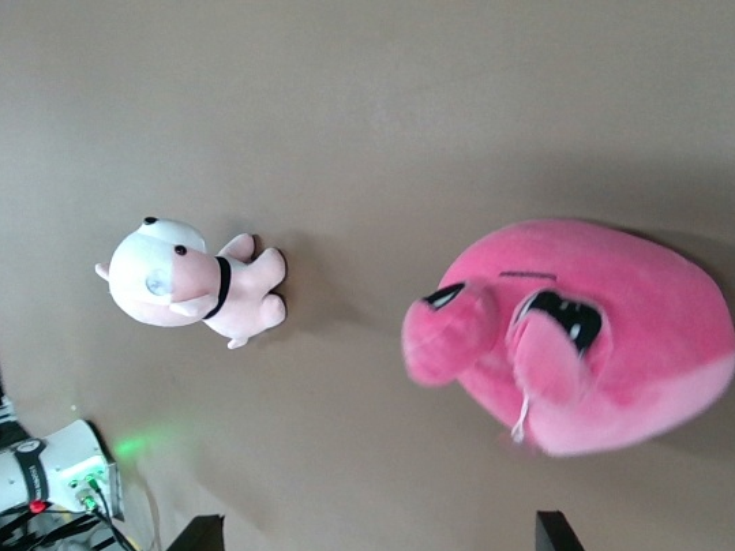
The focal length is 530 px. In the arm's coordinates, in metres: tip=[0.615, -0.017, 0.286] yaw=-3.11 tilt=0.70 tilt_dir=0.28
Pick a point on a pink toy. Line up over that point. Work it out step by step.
Pink toy: pixel (589, 334)
Where the gripper would land: (532, 410)
Error right in the image ~ 0.016 m
Error up in the image ~ 0.034 m
Image right, in the arm's axes = (cos(yaw), sin(yaw)) = (cos(-3.11), sin(-3.11)) = (-1.000, -0.032)
Image up, in the arm's axes = (-sin(yaw), cos(yaw)) = (0.032, -1.000)
Move = error right * image right + error up * image up = 0.016 * (-1.000, -0.032) + 0.034 * (0.032, -1.000) = (-0.015, -0.035) m
New position = tip + move = (0.615, -0.017) + (-0.015, -0.035) = (0.600, -0.052) m
Distance to move = sqrt((-0.015)**2 + (-0.035)**2) = 0.038 m
Lined up to begin with (within 0.02 m)? 0.038 >= 0.02, so no
